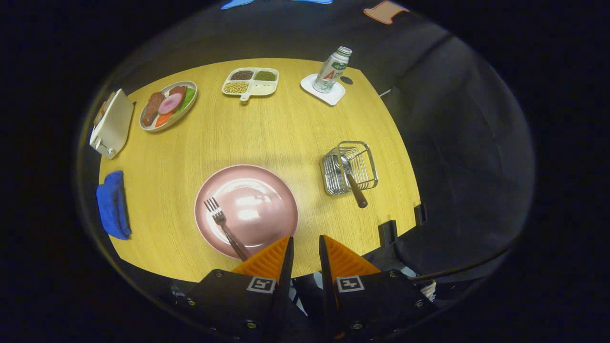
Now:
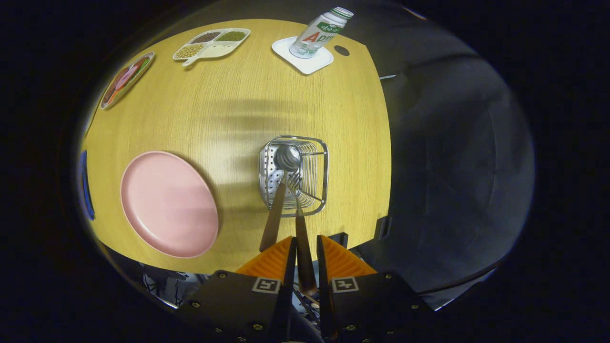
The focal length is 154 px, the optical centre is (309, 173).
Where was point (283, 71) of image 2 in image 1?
[316, 104]
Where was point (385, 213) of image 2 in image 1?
[418, 201]
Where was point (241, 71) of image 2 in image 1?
[287, 107]
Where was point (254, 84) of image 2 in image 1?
[301, 116]
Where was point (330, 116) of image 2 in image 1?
[358, 133]
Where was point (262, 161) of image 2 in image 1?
[323, 169]
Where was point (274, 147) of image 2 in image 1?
[330, 158]
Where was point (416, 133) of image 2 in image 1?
[421, 134]
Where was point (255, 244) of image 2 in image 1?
hidden
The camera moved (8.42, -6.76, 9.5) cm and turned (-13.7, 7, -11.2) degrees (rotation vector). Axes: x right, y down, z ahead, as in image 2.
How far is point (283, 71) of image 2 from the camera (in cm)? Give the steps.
Match in image 1: (316, 104)
Lens distortion: too large to triangulate
Depth by eye ≈ 25.3 cm
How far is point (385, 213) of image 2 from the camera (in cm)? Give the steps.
Match in image 1: (418, 201)
Lens distortion: too large to triangulate
Depth by eye ≈ 40.9 cm
